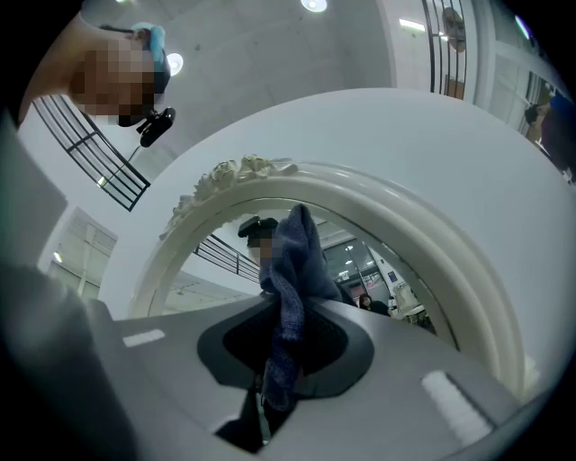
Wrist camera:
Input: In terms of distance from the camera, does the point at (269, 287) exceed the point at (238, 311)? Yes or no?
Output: yes
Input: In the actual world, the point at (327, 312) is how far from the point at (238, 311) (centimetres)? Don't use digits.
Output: five centimetres
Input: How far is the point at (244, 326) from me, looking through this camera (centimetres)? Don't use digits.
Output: six centimetres
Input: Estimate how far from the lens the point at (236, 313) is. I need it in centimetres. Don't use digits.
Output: seven centimetres
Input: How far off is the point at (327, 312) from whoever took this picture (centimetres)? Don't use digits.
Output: eight centimetres
